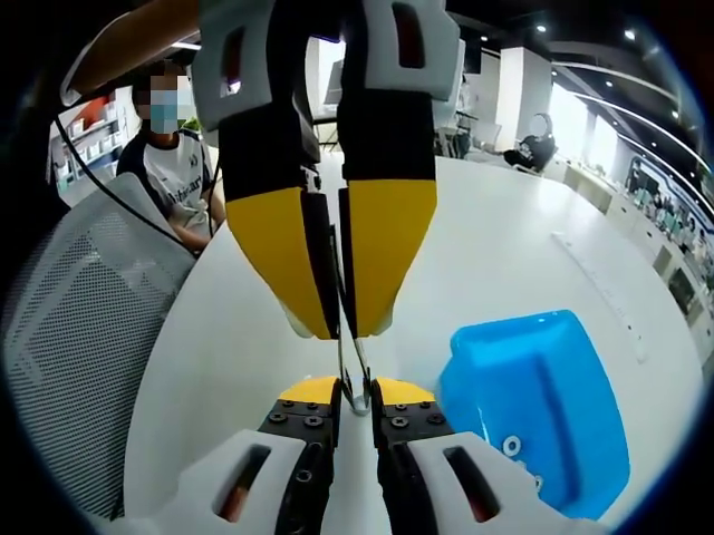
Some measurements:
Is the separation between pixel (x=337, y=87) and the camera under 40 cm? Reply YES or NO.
NO
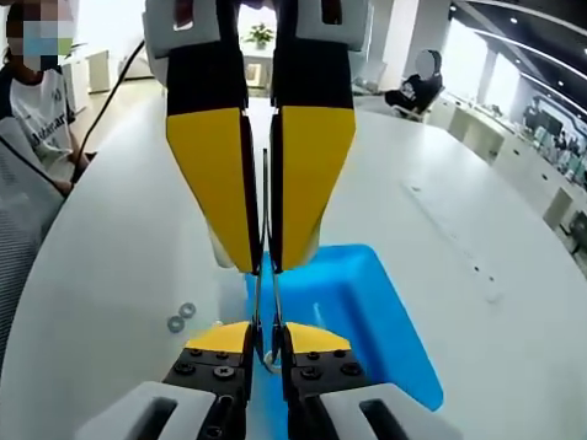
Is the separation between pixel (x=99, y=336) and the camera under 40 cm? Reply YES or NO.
YES
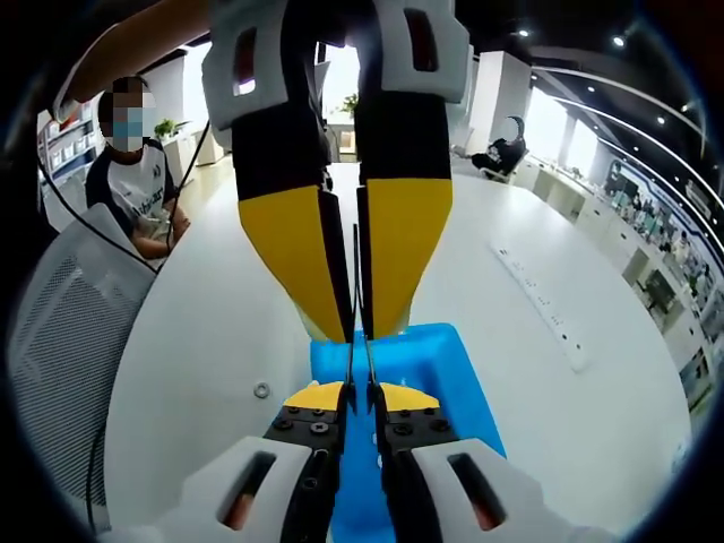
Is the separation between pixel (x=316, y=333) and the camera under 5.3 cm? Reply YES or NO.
NO
